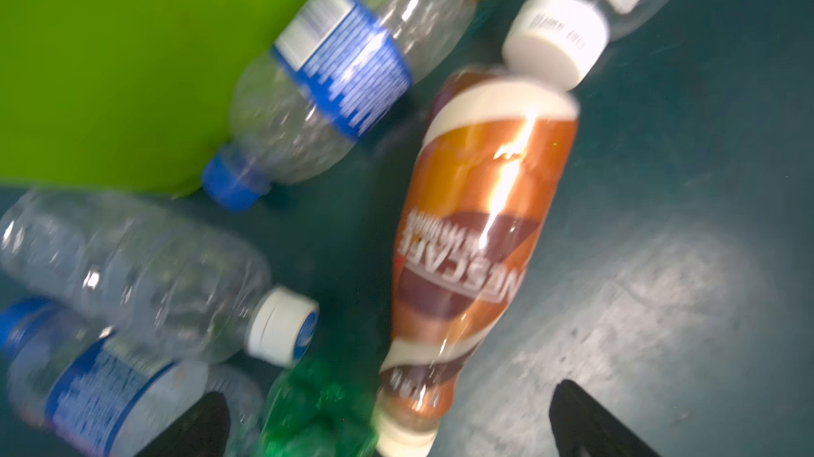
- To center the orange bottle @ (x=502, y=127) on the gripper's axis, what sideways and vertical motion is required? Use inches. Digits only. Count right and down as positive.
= [1.7, -2.5]
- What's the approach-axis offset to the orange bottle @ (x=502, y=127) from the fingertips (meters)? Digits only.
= 0.052
